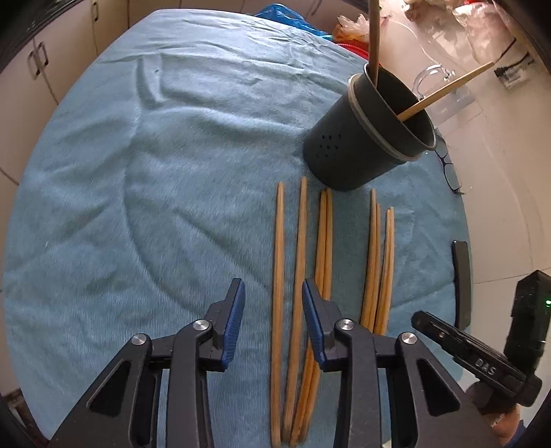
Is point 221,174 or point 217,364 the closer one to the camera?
point 217,364

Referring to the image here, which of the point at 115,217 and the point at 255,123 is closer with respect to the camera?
the point at 115,217

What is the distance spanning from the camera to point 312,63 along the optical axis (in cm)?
24.9

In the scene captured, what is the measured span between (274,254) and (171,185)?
0.311 ft

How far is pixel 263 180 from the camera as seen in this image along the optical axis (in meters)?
0.17

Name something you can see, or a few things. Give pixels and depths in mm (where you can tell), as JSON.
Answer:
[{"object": "blue towel", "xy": [155, 189], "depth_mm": 139}, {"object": "clear glass jug", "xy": [437, 86]}, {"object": "black perforated utensil cup", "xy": [361, 144], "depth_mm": 132}]

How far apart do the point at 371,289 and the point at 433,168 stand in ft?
0.93

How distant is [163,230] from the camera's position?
0.14 m

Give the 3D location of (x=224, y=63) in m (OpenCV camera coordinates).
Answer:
(-0.061, -0.201, 0.193)

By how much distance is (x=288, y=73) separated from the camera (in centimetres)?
22.2

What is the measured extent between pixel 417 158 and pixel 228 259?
16.2 cm

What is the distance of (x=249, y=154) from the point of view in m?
0.17

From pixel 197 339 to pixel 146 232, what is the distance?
9.6 centimetres

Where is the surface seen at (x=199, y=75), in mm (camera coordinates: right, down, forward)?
(-82, -169, 177)

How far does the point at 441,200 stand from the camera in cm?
27.8

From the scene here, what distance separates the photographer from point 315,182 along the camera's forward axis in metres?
0.19

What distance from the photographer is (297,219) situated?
17.3 centimetres

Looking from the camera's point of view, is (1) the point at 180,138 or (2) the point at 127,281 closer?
(2) the point at 127,281
